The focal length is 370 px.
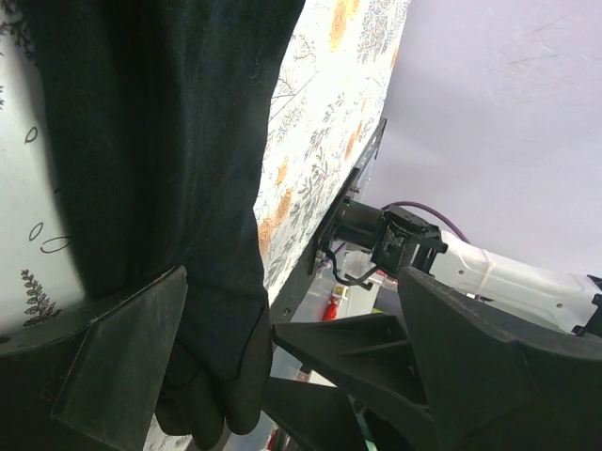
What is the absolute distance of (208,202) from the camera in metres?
0.136

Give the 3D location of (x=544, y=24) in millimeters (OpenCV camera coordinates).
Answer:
(367, -299, 535)

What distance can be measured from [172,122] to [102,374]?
6.5 centimetres

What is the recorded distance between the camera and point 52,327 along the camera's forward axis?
0.271 ft

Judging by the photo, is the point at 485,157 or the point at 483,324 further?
the point at 485,157

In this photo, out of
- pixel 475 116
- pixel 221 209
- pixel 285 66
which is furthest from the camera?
pixel 475 116

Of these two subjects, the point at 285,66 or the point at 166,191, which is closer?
the point at 166,191

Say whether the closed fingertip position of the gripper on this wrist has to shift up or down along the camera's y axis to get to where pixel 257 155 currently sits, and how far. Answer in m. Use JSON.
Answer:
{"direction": "up", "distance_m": 0.050}

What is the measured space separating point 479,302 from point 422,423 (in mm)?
103

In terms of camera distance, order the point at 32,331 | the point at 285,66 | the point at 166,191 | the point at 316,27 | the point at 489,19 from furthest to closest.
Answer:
the point at 489,19
the point at 316,27
the point at 285,66
the point at 166,191
the point at 32,331

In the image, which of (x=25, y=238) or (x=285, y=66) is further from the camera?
(x=285, y=66)

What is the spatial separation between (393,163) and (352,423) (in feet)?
2.051

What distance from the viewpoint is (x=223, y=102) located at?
0.402 feet

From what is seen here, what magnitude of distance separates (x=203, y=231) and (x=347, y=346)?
0.119m

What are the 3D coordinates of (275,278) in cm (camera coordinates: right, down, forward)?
(-1.7, 4.5, 33.8)

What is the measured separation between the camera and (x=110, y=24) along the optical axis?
3.18 inches

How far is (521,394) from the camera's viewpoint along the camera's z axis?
69 mm

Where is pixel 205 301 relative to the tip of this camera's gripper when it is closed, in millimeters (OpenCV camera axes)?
(-36, 13, 8)

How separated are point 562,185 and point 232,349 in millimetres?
724

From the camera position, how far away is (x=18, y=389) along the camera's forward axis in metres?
0.061

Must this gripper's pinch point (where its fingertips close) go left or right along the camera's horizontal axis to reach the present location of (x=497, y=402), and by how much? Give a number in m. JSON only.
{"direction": "right", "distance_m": 0.045}

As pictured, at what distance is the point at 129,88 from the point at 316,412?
8.47 inches

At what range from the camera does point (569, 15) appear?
1.698 ft

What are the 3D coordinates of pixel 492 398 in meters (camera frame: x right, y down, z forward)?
(0.043, 0.037, 0.079)

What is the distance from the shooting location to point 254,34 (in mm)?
122

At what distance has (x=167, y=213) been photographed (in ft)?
0.362

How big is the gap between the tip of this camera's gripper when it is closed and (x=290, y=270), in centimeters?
23.5
